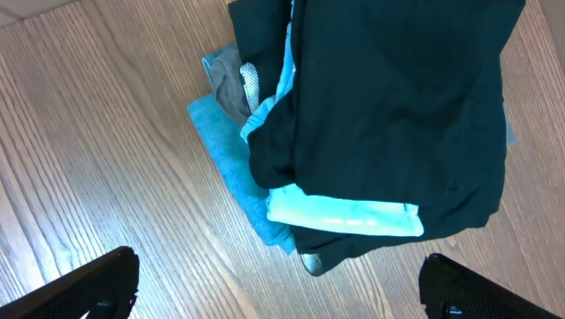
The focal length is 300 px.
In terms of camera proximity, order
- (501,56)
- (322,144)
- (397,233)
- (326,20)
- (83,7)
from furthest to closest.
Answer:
1. (501,56)
2. (83,7)
3. (397,233)
4. (322,144)
5. (326,20)

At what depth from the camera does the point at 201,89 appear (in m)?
0.35

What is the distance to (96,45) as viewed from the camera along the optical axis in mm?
335

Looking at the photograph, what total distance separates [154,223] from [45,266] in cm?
12.6

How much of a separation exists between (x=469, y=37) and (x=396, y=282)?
12.36 inches

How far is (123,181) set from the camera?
0.34m

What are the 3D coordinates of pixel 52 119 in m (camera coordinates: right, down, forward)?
(-0.257, -0.045, 0.330)

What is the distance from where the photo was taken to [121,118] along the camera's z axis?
341 mm

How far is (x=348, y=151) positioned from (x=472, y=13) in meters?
0.14

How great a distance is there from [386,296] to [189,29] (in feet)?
1.39

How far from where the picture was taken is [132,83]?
34.2cm

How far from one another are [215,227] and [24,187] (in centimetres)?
21.5

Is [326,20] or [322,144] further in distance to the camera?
[322,144]

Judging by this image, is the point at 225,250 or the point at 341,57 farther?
the point at 225,250

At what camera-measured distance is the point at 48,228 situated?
1.090 ft

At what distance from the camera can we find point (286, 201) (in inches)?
10.61

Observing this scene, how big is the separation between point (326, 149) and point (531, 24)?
1.354 feet

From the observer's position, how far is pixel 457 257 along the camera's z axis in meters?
0.42

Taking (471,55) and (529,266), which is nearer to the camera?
(471,55)

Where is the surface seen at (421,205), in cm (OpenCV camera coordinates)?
(13.1, 4.3, 28.2)

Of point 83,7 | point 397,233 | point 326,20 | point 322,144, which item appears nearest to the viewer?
point 326,20

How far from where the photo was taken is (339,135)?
0.24m

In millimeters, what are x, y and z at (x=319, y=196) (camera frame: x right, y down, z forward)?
(34, 34, 276)
